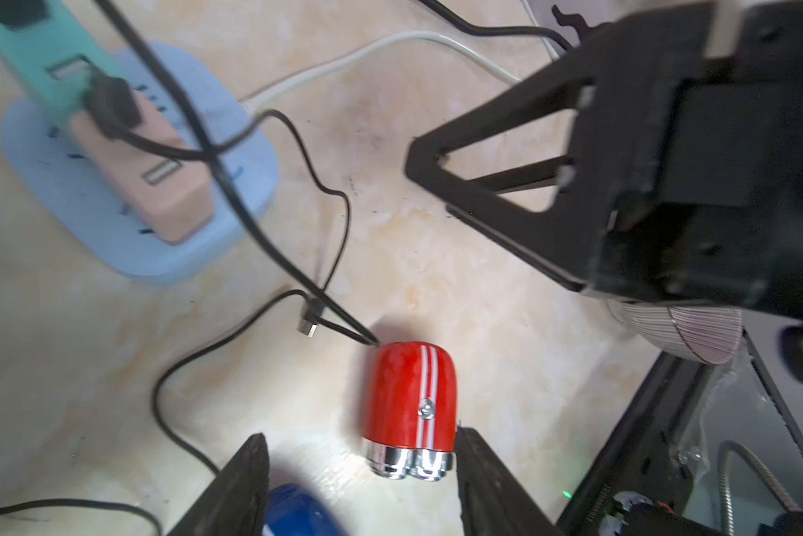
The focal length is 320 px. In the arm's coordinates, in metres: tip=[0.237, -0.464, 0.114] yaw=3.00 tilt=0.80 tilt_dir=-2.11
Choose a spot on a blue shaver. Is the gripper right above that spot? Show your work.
Blue shaver: at (304, 531)
Going straight down, the gripper lands at: (293, 410)
Error right in the picture ≈ 0.002 m
Error up in the picture ≈ -0.047 m
Picture right, in the arm's axes = (cos(yaw), sin(yaw)) = (cos(3.00), sin(3.00)) = (-0.990, 0.141)
Picture up, in the arm's axes = (-sin(yaw), cos(yaw)) = (-0.141, -0.990)
Move = error right × picture right + error up × picture up = 0.002 × (-0.990, 0.141) + (-0.047) × (-0.141, -0.990) = (0.005, 0.047) m
Goal = tip + move = (0.237, -0.464) + (0.005, 0.047) = (0.242, -0.417) m
Length of the move = √(0.005² + 0.047²) = 0.047 m
Lined up (within 0.02 m)? 0.047 ≥ 0.02, so no
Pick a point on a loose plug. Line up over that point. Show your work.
Loose plug: at (308, 325)
Going straight down, the gripper lands at: (293, 410)
Error right in the picture ≈ 0.007 m
Error up in the picture ≈ 0.045 m
Picture right, in the arm's axes = (cos(yaw), sin(yaw)) = (cos(3.00), sin(3.00)) = (-0.990, 0.141)
Picture up, in the arm's axes = (-sin(yaw), cos(yaw)) = (-0.141, -0.990)
Move = error right × picture right + error up × picture up = 0.007 × (-0.990, 0.141) + 0.045 × (-0.141, -0.990) = (-0.013, -0.044) m
Goal = tip + move = (0.237, -0.464) + (-0.013, -0.044) = (0.224, -0.508) m
Length of the move = √((-0.013)² + (-0.044)²) = 0.046 m
Lined up already (within 0.02 m)? 0.046 ≥ 0.02, so no
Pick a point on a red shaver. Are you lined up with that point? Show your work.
Red shaver: at (410, 408)
Going straight down, the gripper lands at: (293, 410)
Error right in the picture ≈ 0.058 m
Error up in the picture ≈ 0.002 m
Picture right, in the arm's axes = (cos(yaw), sin(yaw)) = (cos(3.00), sin(3.00)) = (-0.990, 0.141)
Picture up, in the arm's axes = (-sin(yaw), cos(yaw)) = (-0.141, -0.990)
Move = error right × picture right + error up × picture up = 0.058 × (-0.990, 0.141) + 0.002 × (-0.141, -0.990) = (-0.058, 0.006) m
Goal = tip + move = (0.237, -0.464) + (-0.058, 0.006) = (0.179, -0.458) m
Length of the move = √((-0.058)² + 0.006²) = 0.058 m
Lined up (within 0.02 m)? 0.058 ≥ 0.02, so no
